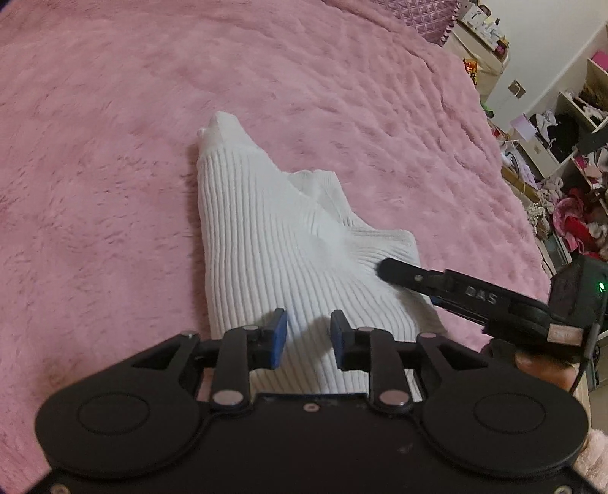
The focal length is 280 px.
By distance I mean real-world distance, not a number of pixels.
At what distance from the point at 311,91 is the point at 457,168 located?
37.2cm

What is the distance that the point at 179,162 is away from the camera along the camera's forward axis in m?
0.26

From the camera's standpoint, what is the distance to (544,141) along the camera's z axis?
1474mm

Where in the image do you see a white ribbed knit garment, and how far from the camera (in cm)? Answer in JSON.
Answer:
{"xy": [258, 235], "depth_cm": 19.9}

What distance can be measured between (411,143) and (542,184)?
1.74 metres

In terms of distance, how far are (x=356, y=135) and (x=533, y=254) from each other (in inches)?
18.53

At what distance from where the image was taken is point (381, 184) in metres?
0.40

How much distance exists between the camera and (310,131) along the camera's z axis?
394mm

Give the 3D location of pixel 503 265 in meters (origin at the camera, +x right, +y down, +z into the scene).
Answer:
(0.347, 0.034, 0.431)

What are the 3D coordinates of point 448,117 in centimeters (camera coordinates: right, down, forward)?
(42.0, -40.2, 73.9)

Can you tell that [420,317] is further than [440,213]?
No

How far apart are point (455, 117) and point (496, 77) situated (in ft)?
2.88

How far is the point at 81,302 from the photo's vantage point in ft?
0.50

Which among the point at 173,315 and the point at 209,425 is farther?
the point at 173,315

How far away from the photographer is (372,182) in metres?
0.39

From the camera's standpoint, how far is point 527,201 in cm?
90.1

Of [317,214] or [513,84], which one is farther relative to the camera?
[513,84]

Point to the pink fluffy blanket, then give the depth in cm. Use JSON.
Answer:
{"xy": [114, 151], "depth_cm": 22.4}

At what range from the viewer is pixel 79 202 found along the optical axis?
0.603 ft
